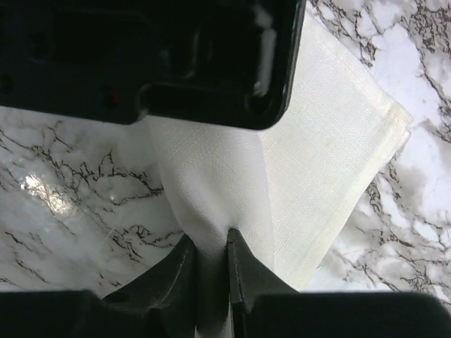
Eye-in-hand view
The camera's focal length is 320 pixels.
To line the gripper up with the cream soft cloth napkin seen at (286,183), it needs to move 1.5 in to the right.
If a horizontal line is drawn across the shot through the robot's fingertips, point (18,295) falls below it.
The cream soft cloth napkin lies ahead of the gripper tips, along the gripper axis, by 1.3 in.
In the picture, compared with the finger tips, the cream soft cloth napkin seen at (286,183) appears higher.
